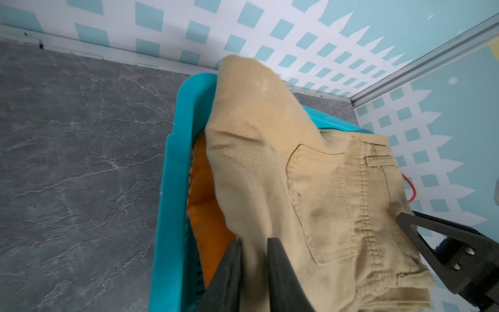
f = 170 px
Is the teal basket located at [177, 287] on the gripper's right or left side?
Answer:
Left
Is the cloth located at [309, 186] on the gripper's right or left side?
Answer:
Right
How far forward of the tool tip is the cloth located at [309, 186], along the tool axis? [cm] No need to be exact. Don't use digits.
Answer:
Nine centimetres
